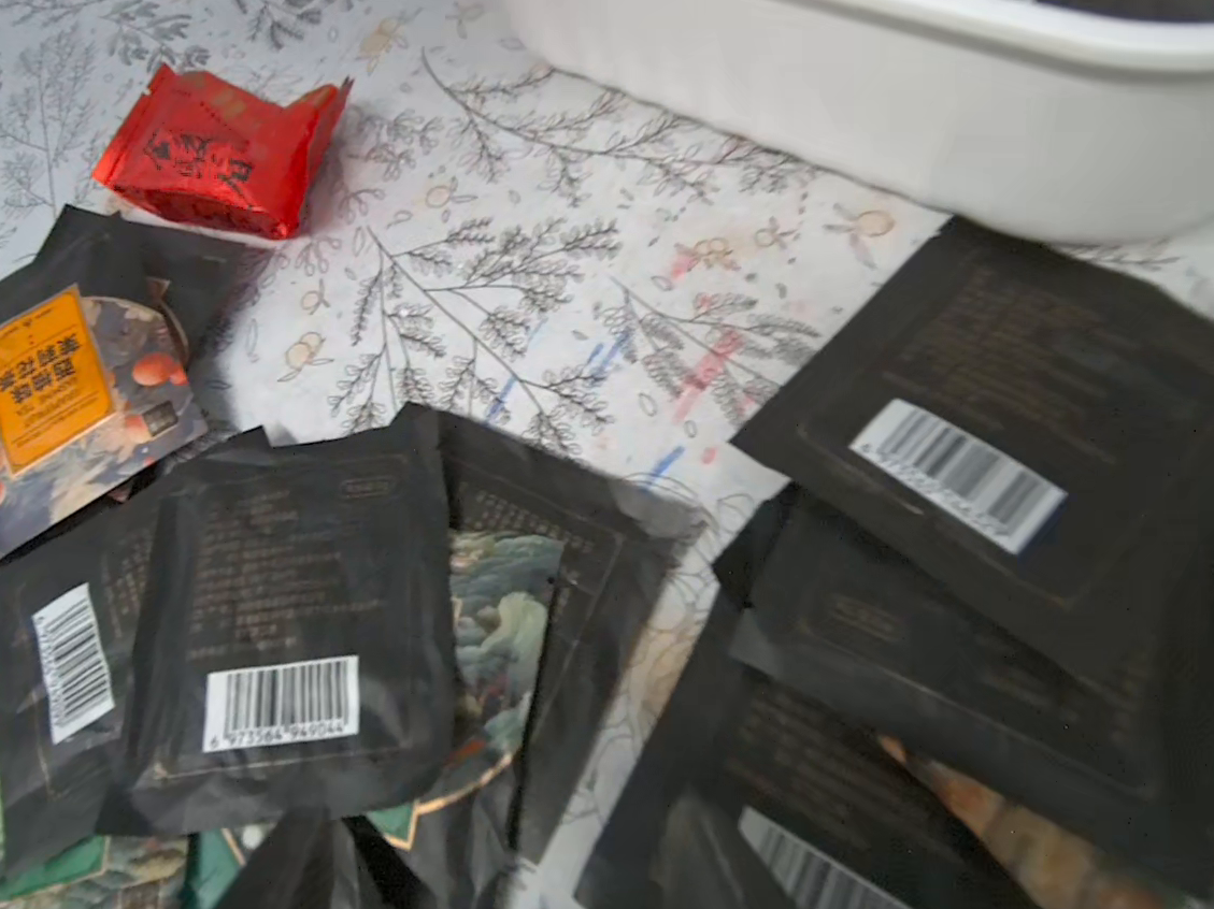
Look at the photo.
the white barcode label @ 943,462, width
I need it in cm. 1.6 cm.
